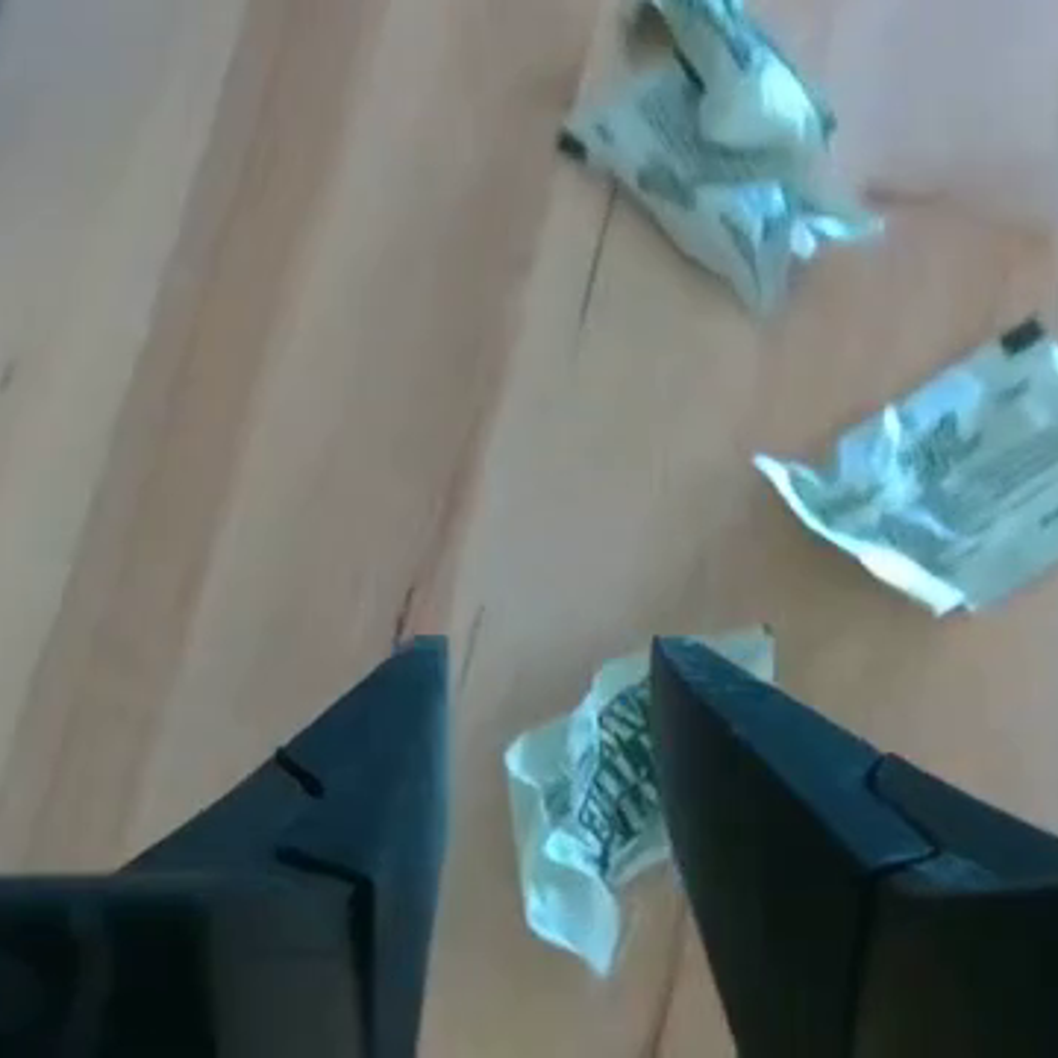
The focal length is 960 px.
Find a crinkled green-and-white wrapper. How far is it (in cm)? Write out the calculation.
Pixel: (580, 762)
Edge pixels: (576, 707), (605, 973)
Size in the image = √((605 − 576)² + (973 − 707)²) = 268 px
Real size ≈ 3.7 cm
Distance = focal length × real size / size in the image = 960 × 3.7 / 268 = 13.3 cm
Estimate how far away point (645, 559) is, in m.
0.157
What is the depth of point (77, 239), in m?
0.193
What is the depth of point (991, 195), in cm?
16.7
